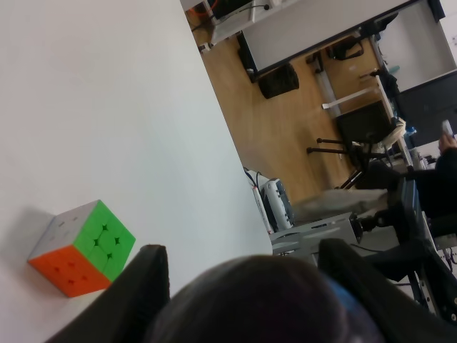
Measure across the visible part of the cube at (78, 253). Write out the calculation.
Physical span ≈ 7.7 cm
Endpoints: (53, 284), (113, 214)
Span in the image = √((113 - 53)² + (284 - 214)²) = 92 px
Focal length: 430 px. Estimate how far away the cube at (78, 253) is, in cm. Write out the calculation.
Distance from the camera = focal length × physical span / span in the image = 430 × 7.7 / 92 = 36.0 cm
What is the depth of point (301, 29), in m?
3.123
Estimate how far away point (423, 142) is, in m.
4.806
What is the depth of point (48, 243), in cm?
36.8
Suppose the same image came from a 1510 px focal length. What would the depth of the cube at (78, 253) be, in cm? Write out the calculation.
Distance from the camera = focal length × physical span / span in the image = 1510 × 7.7 / 92 = 126.4 cm
